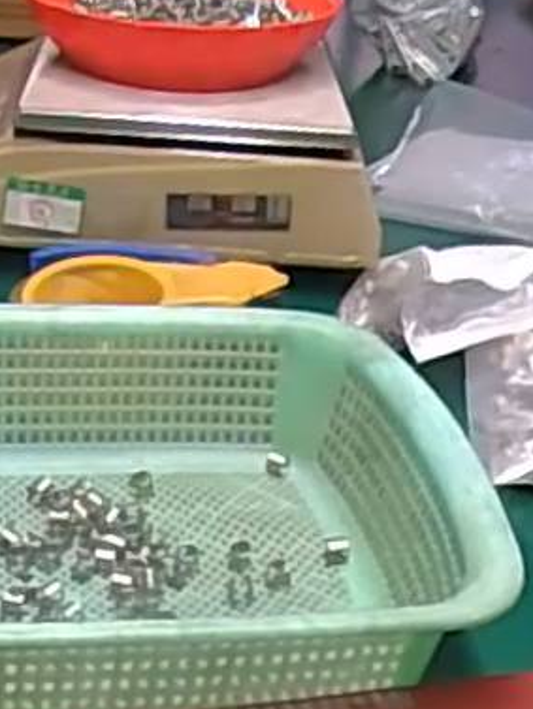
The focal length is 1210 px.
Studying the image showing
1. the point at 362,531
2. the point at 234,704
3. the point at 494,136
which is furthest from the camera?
the point at 494,136

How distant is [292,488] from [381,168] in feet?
1.357

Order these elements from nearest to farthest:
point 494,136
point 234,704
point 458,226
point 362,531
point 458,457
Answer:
point 234,704
point 458,457
point 362,531
point 458,226
point 494,136

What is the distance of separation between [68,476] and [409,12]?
34.53 inches

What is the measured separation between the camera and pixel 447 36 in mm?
1248

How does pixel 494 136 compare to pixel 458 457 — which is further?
pixel 494 136

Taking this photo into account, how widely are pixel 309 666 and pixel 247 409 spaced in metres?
0.191

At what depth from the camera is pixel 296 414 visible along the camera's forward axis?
22.76 inches

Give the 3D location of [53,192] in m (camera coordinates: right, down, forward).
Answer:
(-0.130, -0.099, 0.727)

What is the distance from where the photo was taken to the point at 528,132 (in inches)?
39.49

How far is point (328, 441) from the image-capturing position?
0.572 metres

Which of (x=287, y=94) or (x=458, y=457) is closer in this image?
(x=458, y=457)

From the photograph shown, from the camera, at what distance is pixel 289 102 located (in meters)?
0.767

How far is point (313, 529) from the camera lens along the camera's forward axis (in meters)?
0.546

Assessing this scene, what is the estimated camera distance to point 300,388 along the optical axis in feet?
1.883

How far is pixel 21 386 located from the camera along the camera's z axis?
555mm

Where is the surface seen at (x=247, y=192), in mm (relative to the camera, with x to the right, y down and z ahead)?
(-12, -100, 743)

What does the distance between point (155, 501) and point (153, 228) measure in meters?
0.250

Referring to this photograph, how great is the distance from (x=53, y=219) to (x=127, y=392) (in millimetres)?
210

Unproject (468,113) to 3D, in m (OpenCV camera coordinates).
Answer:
(0.171, -0.206, 1.041)

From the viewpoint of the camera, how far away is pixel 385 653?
415 millimetres

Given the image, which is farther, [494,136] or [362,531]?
[494,136]

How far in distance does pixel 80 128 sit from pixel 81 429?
0.235 metres
